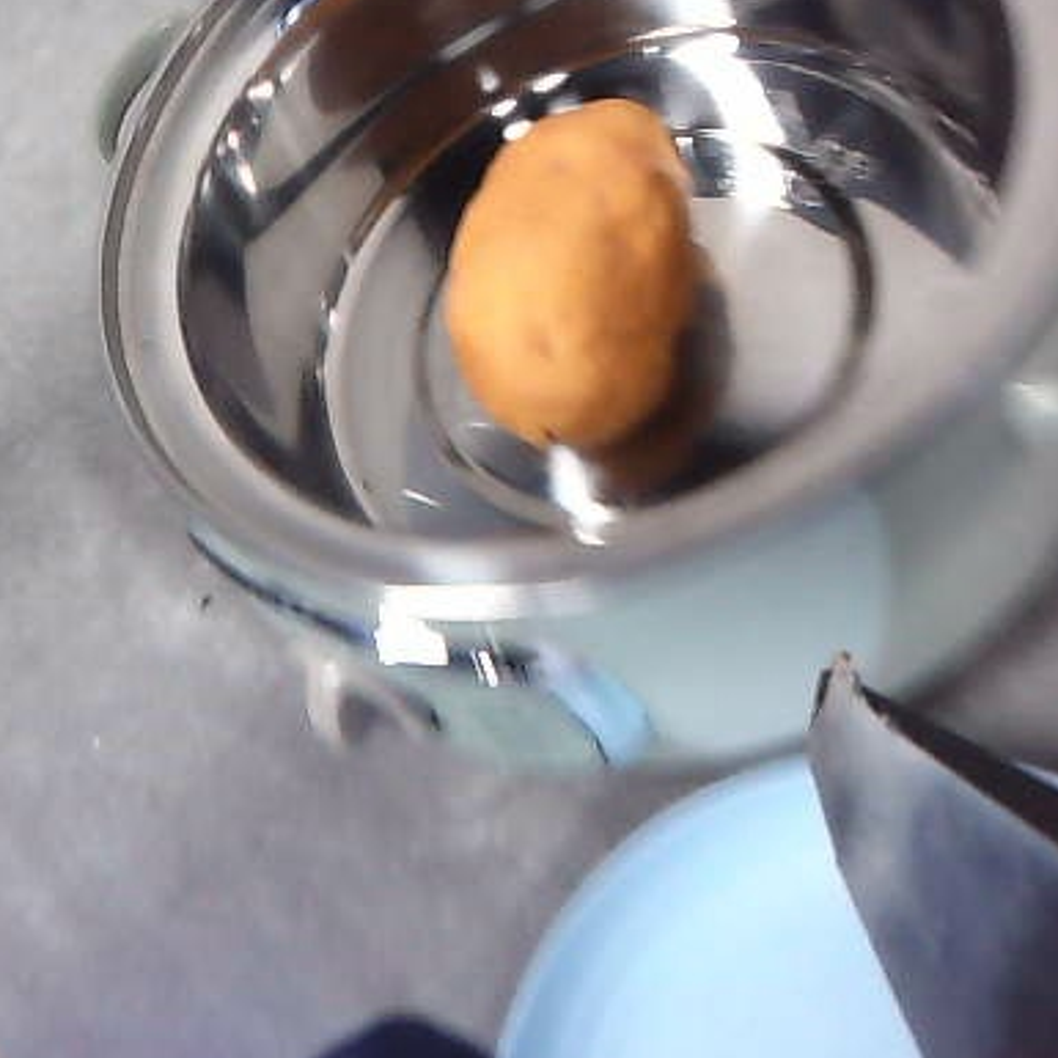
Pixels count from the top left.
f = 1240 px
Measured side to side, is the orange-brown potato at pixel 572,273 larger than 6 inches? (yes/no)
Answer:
no
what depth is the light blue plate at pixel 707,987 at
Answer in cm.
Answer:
roughly 31.2 centimetres
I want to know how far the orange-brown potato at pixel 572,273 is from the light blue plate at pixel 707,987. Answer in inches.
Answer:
roughly 7.2 inches
